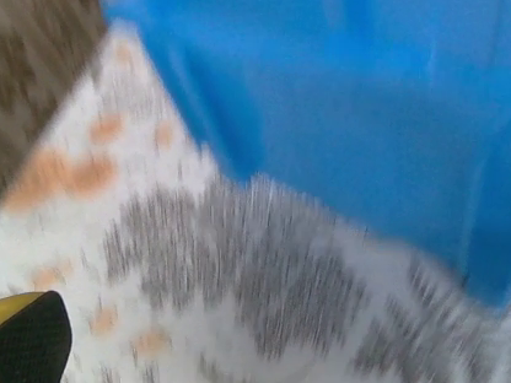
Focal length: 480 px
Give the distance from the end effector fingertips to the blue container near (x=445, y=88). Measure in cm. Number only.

7.6

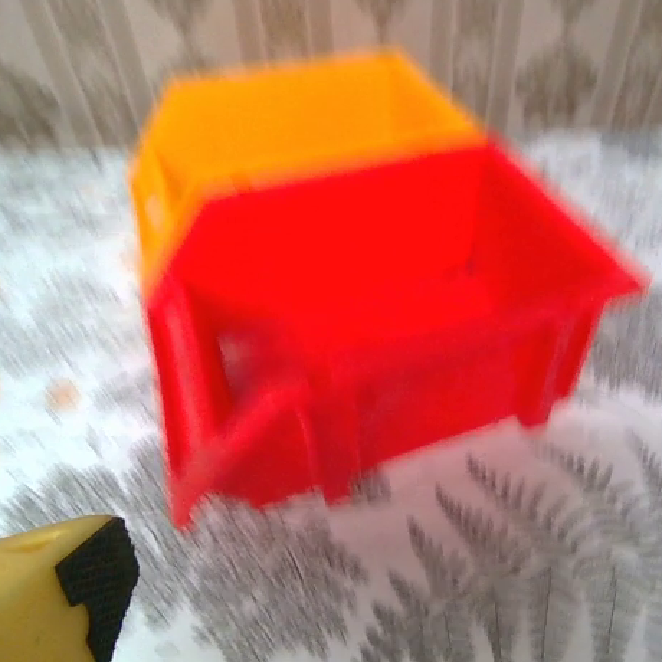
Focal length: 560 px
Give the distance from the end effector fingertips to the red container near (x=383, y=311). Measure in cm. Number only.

20.9

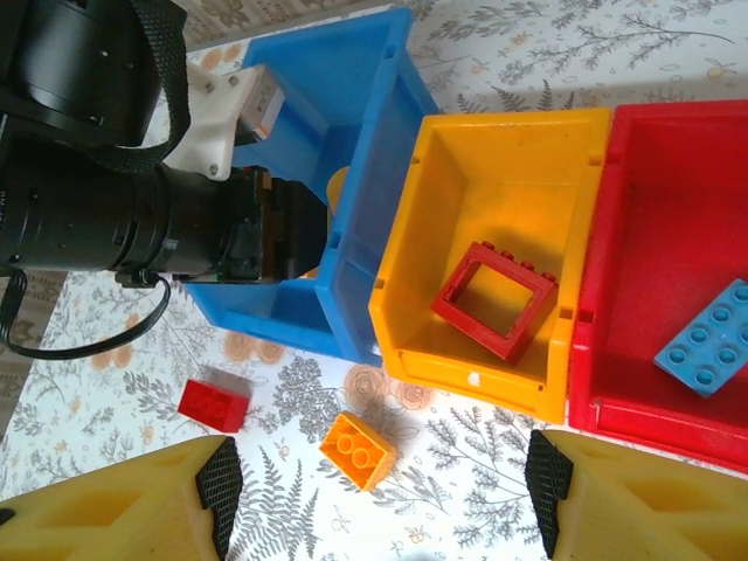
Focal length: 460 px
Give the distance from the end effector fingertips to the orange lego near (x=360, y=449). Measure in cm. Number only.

23.8

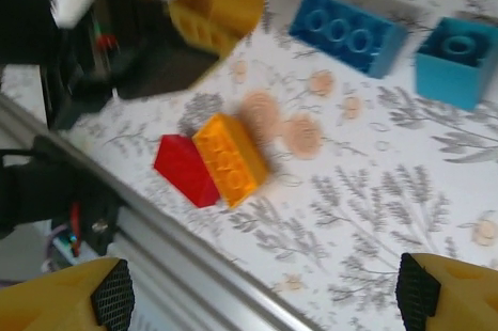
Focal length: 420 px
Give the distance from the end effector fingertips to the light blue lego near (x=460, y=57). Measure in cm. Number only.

15.5

